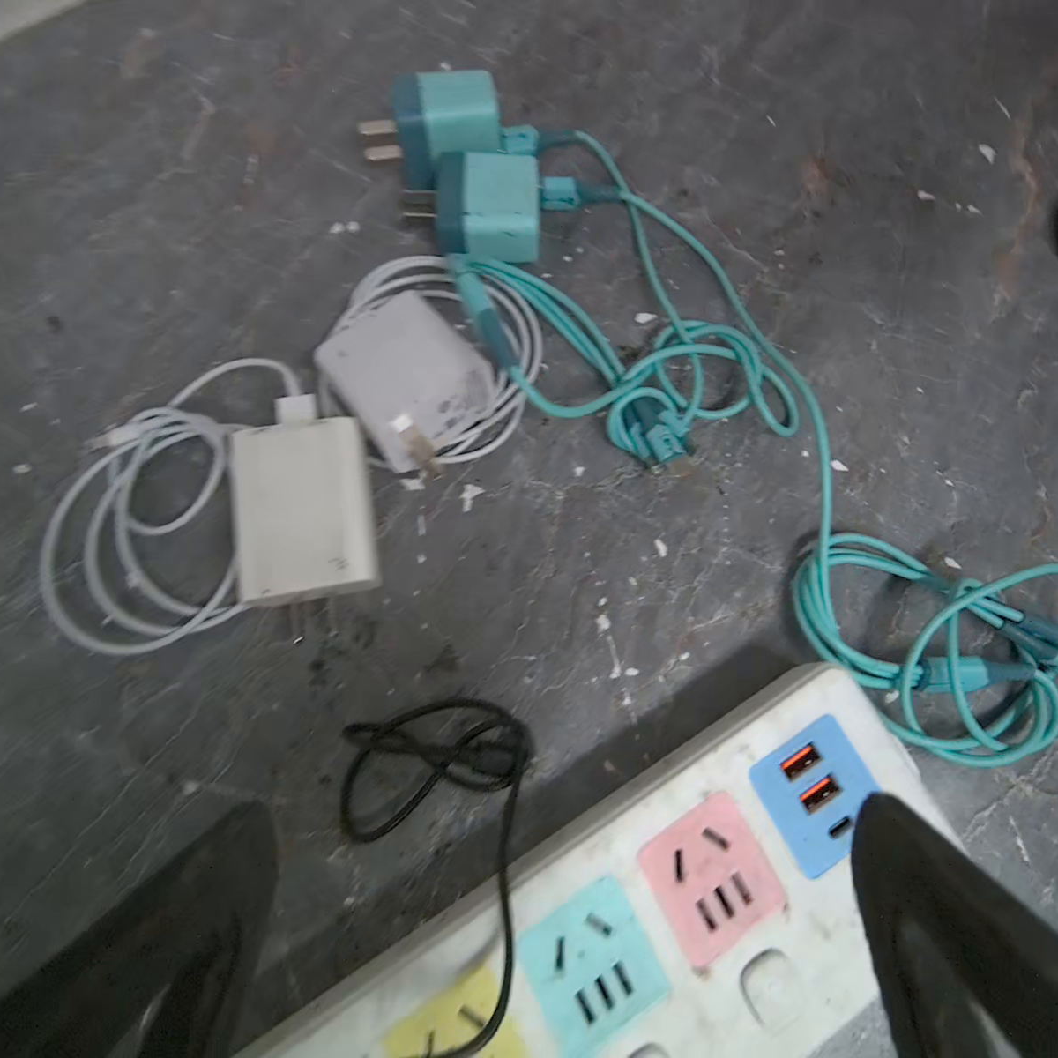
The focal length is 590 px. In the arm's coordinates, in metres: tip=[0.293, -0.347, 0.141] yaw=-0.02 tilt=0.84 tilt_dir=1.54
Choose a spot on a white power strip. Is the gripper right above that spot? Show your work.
White power strip: pixel (694, 953)
Where the gripper would land: (560, 793)
Gap right in the image ~ 0.039 m
Gap up in the image ~ -0.038 m
Image right, in the arm's axes = (cos(yaw), sin(yaw)) = (cos(-0.02), sin(-0.02)) = (1.000, -0.020)
Image up, in the arm's axes = (-sin(yaw), cos(yaw)) = (0.020, 1.000)
Move = gap right * image right + gap up * image up = 0.039 * (1.000, -0.020) + (-0.038) * (0.020, 1.000) = (0.038, -0.039) m
Goal = tip + move = (0.293, -0.347) + (0.038, -0.039) = (0.331, -0.386) m
Length of the move = sqrt(0.038**2 + (-0.039)**2) = 0.054 m
Lined up (within 0.02 m)? 0.054 >= 0.02, so no
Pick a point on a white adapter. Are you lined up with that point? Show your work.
White adapter: pixel (306, 548)
Where the gripper would land: (560, 793)
Gap right in the image ~ -0.090 m
Gap up in the image ~ 0.076 m
Image right, in the arm's axes = (cos(yaw), sin(yaw)) = (cos(-0.02), sin(-0.02)) = (1.000, -0.020)
Image up, in the arm's axes = (-sin(yaw), cos(yaw)) = (0.020, 1.000)
Move = gap right * image right + gap up * image up = -0.090 * (1.000, -0.020) + 0.076 * (0.020, 1.000) = (-0.088, 0.078) m
Goal = tip + move = (0.293, -0.347) + (-0.088, 0.078) = (0.205, -0.269) m
Length of the move = sqrt((-0.088)**2 + 0.078**2) = 0.118 m
Lined up (within 0.02 m)? 0.118 >= 0.02, so no
